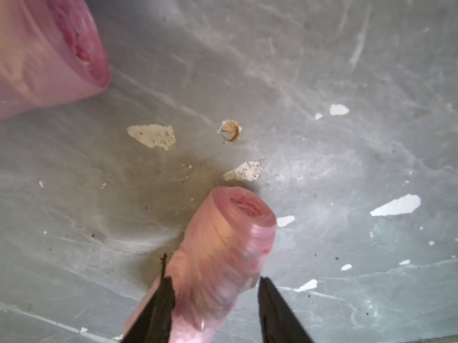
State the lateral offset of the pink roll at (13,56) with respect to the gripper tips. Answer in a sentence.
The off-center distance of the pink roll at (13,56) from the gripper centerline is 54 millimeters to the left.
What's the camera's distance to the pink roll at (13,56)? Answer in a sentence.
Relative to the camera, the pink roll at (13,56) sits at a depth of 55 millimeters.
